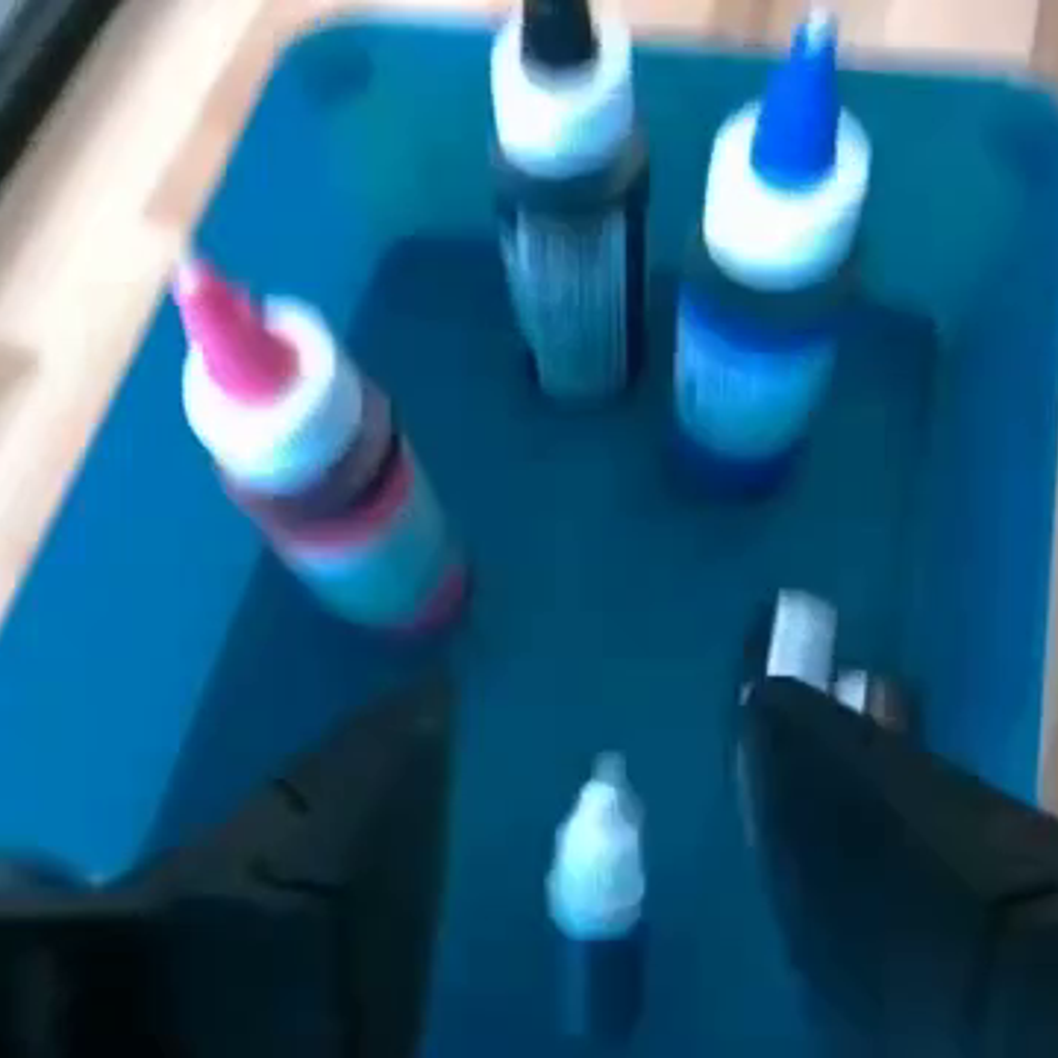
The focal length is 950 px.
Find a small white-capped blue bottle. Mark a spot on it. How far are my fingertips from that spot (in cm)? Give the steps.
Where the fingertips would meet: at (605, 705), depth: about 11.0 cm
Small white-capped blue bottle: at (786, 186), depth: about 18.1 cm
Ahead = object depth - fingertip depth = 18.1 - 11.0 = 7.1 cm
Right of the fingertips: about 4.1 cm
Down from the fingertips: about -8.6 cm
Total distance = sqrt(ahead^2 + right^2 + down^2) = sqrt(7.1^2 + 4.1^2 + (-8.6)^2) = 11.9 cm
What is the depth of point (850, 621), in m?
0.255
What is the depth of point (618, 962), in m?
0.223
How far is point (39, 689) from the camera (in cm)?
21.6
